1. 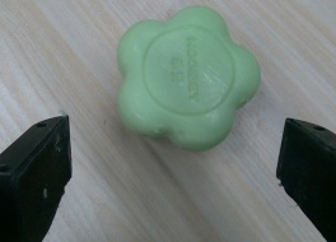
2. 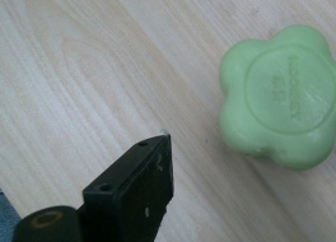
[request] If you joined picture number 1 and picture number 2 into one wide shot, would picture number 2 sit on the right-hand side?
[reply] no
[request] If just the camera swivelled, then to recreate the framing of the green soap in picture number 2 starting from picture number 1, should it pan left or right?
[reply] left
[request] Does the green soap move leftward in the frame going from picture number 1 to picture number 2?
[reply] no
